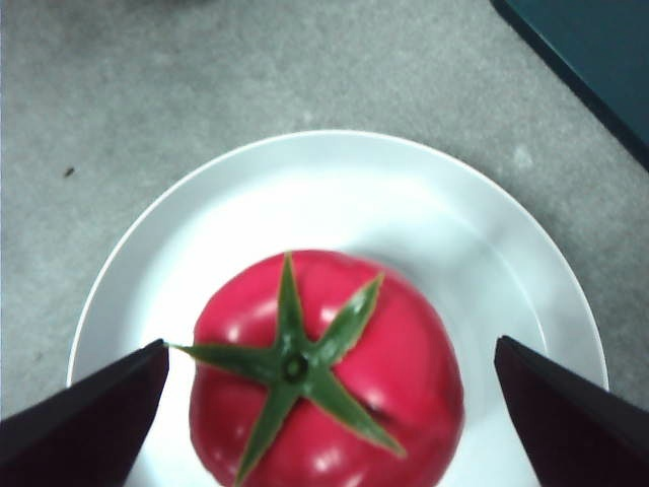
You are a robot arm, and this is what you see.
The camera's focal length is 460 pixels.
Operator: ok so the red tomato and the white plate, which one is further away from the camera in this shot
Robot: The white plate
